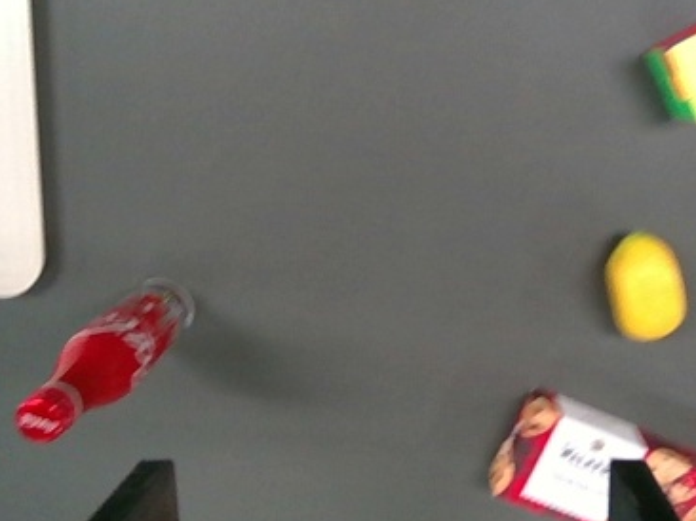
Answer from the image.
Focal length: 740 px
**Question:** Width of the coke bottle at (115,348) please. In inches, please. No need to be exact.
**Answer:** Approximately 2 in.

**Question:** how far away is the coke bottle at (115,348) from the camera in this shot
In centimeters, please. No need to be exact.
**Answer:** 48 cm from the camera.

